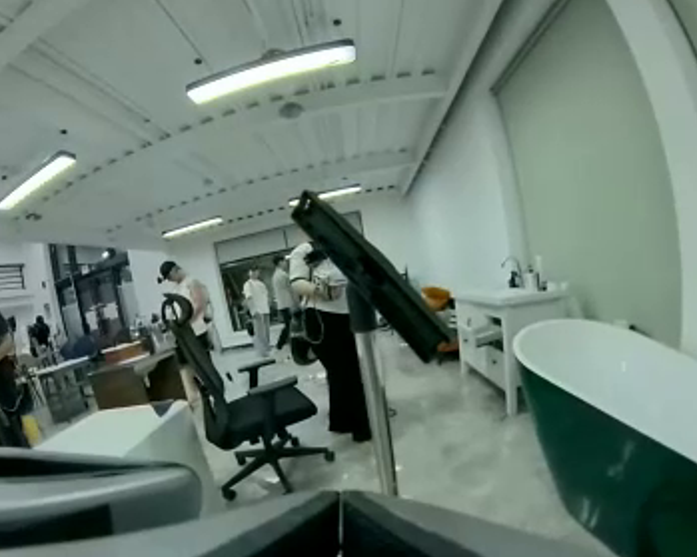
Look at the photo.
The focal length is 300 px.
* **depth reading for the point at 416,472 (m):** 1.3
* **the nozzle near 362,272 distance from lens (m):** 0.4
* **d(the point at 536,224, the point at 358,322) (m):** 2.5
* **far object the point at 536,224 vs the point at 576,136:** point at 536,224
